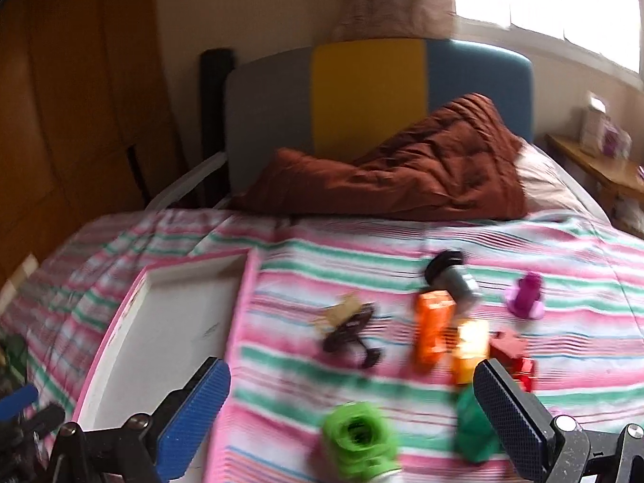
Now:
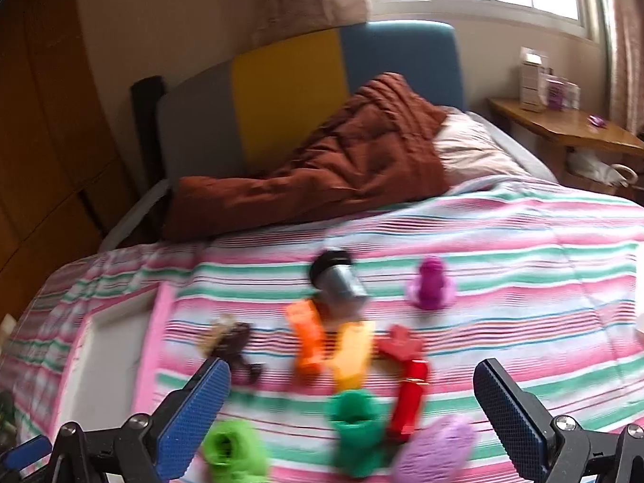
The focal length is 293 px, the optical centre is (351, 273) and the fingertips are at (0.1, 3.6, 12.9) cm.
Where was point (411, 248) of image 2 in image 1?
[506, 262]
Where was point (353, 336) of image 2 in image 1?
[473, 331]
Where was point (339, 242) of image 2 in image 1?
[441, 245]
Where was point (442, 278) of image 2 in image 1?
[539, 292]
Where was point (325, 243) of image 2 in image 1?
[426, 243]
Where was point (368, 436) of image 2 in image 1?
[486, 424]
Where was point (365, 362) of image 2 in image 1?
[484, 357]
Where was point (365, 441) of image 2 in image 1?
[484, 429]
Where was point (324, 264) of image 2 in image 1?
[444, 262]
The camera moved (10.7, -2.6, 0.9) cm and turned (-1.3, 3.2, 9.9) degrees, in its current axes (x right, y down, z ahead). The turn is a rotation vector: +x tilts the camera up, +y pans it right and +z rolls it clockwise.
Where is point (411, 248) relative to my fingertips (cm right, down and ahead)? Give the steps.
Same point in image 1: (506, 262)
Lens distortion: too large to triangulate
Depth ≈ 36.0 cm
Right of the camera ≈ 7.6 cm
Down from the camera ≈ -3.1 cm
Offset = (right, down, depth) − fingertips = (7.6, -3.1, 36.0) − (0.1, 3.6, 12.9) = (7.5, -6.7, 23.1) cm
Between the fingers? no
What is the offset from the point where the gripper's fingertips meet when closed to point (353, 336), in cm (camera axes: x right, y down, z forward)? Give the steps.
Same point in image 1: (473, 331)
Lens distortion: too large to triangulate
Depth ≈ 25.4 cm
Right of the camera = (x − centre x) × depth / focal length = (353 − 351) × 25.4 / 293 = 0.2 cm
Down from the camera = (y − centre y) × depth / focal length = (336 − 273) × 25.4 / 293 = 5.5 cm
Offset = (right, down, depth) − fingertips = (0.2, 5.5, 25.4) − (0.1, 3.6, 12.9) = (0.1, 1.9, 12.5) cm
Between the fingers? no
